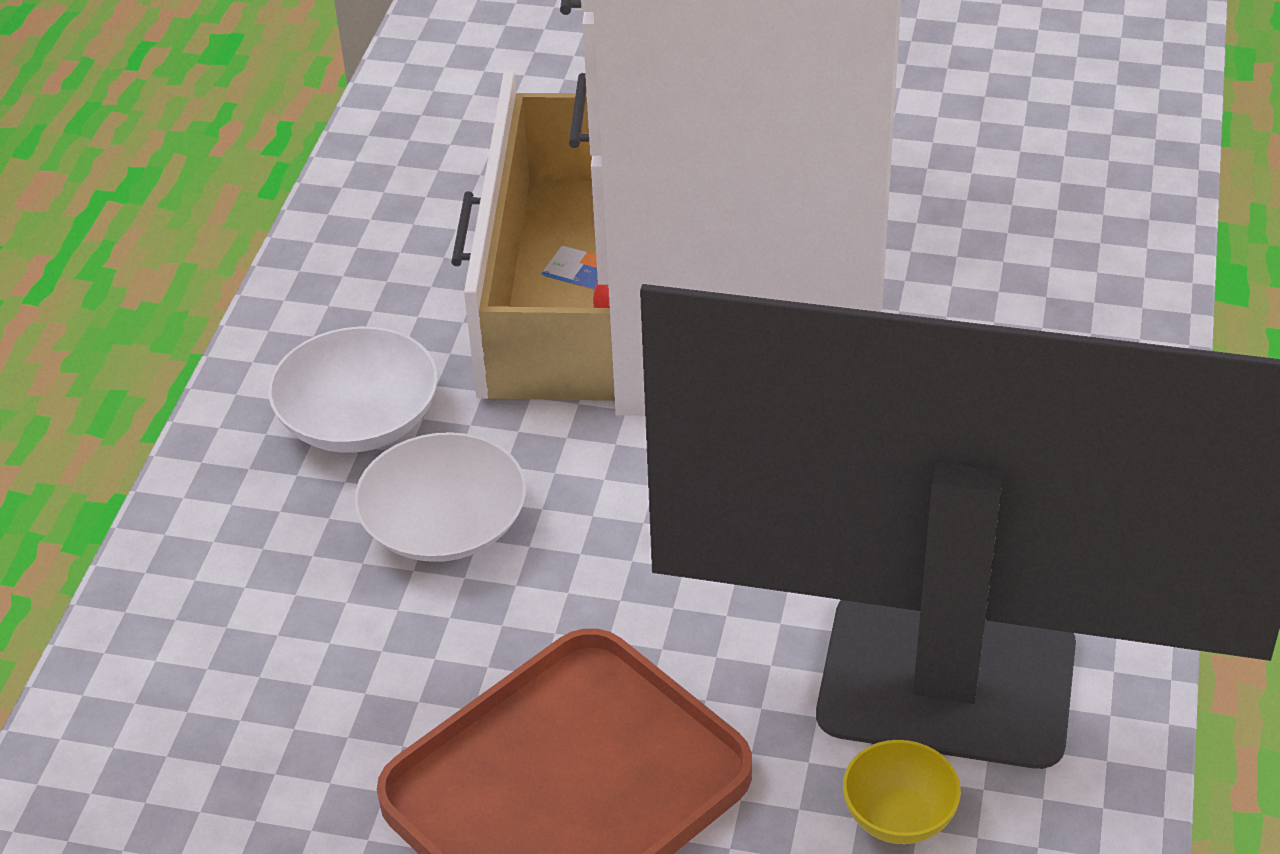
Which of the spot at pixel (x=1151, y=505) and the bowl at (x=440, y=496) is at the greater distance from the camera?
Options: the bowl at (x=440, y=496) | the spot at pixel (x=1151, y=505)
the bowl at (x=440, y=496)
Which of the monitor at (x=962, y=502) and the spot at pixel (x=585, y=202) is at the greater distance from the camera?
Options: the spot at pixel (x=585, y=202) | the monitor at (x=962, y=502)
the spot at pixel (x=585, y=202)
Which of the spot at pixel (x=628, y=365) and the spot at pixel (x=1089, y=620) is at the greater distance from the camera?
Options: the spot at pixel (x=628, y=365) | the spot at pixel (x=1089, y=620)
the spot at pixel (x=628, y=365)
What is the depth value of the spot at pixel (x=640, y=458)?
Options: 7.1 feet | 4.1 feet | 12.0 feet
7.1 feet
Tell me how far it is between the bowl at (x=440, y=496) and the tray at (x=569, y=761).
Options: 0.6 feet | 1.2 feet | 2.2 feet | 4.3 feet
1.2 feet
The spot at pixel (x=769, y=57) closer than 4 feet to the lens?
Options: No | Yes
No
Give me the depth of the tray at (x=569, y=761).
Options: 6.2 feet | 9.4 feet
6.2 feet
